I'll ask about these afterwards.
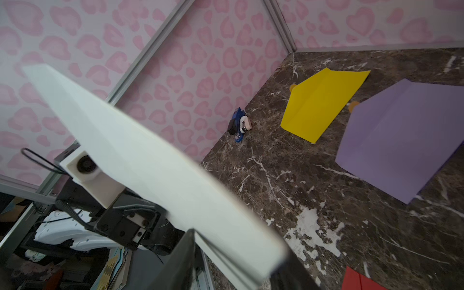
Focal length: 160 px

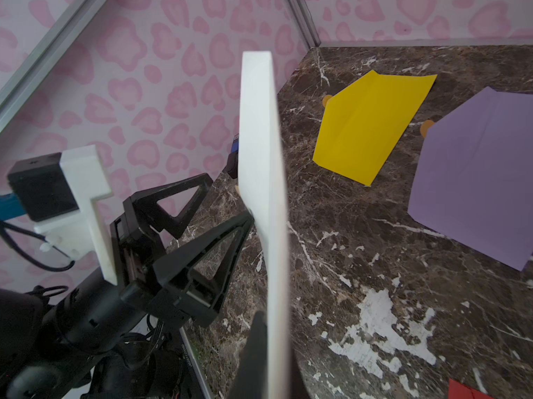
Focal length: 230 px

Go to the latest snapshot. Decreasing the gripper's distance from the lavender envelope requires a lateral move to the right.
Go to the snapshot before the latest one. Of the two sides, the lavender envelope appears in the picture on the right.
